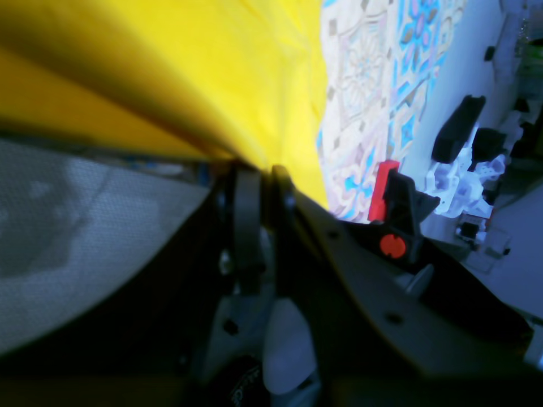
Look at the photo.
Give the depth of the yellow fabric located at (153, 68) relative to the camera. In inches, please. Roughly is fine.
3 inches or so.
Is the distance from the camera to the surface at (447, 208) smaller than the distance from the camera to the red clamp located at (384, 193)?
no
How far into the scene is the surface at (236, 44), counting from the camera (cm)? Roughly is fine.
11 centimeters.
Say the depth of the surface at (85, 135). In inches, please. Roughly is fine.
About 3 inches.
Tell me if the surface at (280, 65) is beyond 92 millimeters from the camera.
yes
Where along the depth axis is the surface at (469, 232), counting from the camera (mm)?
About 795 millimeters from the camera.
